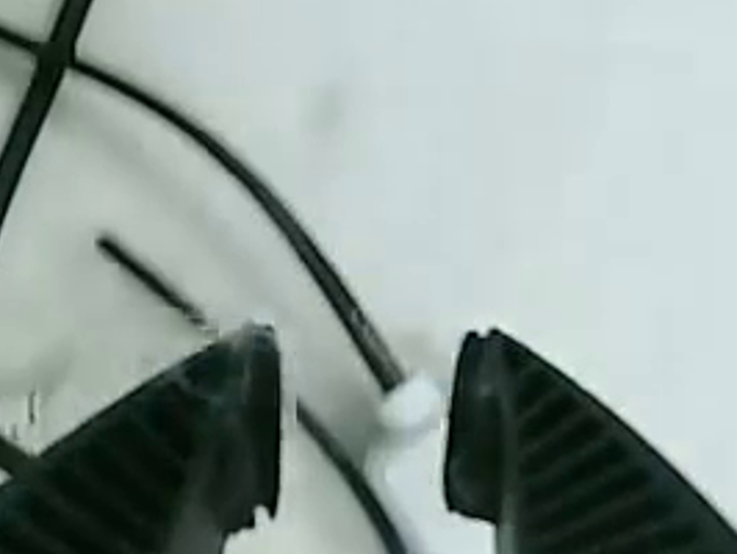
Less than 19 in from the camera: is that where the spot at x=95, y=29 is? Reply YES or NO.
YES
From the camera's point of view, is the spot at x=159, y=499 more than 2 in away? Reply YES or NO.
YES
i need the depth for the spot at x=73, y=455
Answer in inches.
4.4
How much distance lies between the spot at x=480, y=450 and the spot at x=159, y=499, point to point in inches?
1.2
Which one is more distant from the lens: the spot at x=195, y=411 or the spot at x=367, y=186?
spot at x=367, y=186
